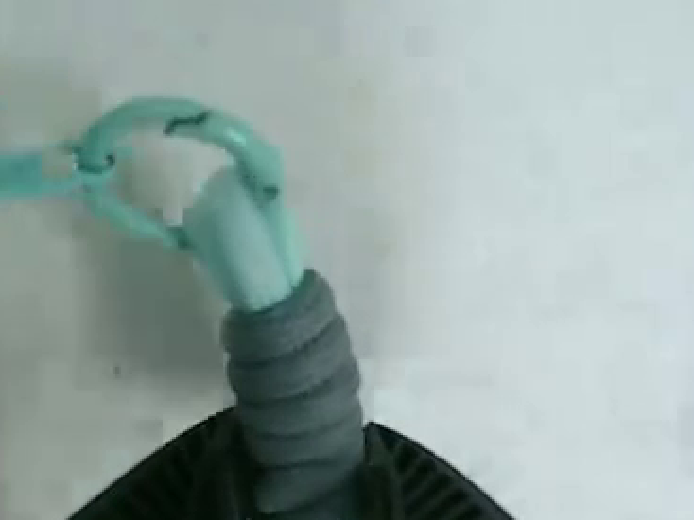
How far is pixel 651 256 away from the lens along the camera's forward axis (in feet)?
0.526

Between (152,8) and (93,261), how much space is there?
4.2 centimetres

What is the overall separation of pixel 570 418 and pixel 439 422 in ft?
0.086

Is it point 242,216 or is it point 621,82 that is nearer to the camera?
point 242,216

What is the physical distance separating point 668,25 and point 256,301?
0.302 ft

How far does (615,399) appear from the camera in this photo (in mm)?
164

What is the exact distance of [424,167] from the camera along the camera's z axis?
0.488 ft

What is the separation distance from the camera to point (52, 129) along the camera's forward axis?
0.451 feet

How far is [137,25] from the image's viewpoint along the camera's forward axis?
0.138 metres

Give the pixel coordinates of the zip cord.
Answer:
(292, 384)

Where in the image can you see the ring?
(165, 157)

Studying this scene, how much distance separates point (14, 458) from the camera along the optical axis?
0.145 metres

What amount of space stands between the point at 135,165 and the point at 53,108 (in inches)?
0.60

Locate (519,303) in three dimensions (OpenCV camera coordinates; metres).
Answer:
(0.031, 0.008, 0.156)

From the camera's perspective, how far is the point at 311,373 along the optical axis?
0.390 feet

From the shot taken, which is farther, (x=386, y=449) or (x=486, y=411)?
(x=486, y=411)

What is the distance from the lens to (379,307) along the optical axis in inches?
5.94

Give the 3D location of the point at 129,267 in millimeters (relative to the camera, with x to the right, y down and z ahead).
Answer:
(-37, 1, 145)
